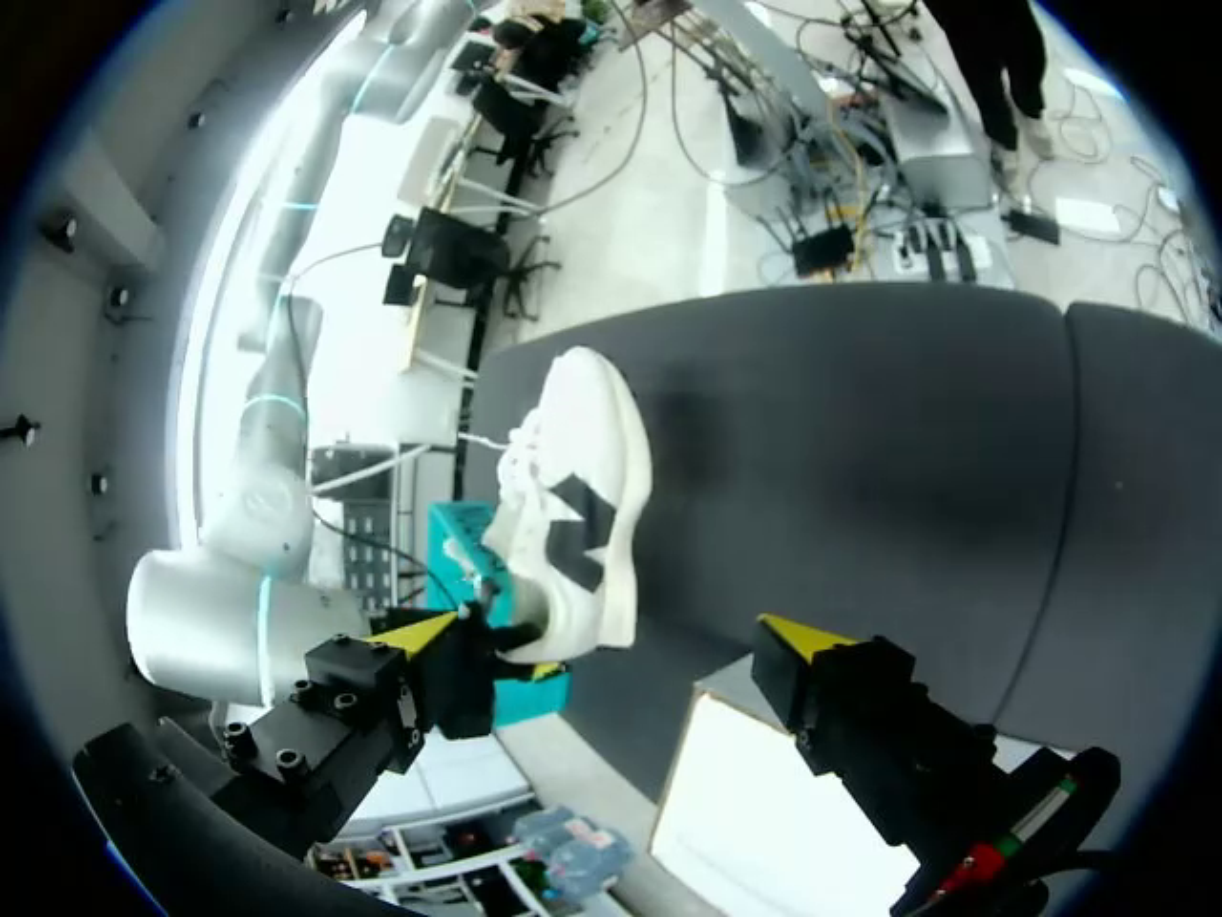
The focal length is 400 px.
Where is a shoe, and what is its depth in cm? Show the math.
Location: (575, 469)
Endpoints: (501, 499), (640, 515)
Size in the image = sqrt((640 - 501)^2 + (515 - 499)^2) = 140 px
Physical size ≈ 11.8 cm
Distance = focal length * physical size / size in the image = 400 * 11.8 / 140 = 33.7 cm
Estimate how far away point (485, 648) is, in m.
0.297
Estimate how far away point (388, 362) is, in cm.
274.4
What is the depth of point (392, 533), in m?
2.550
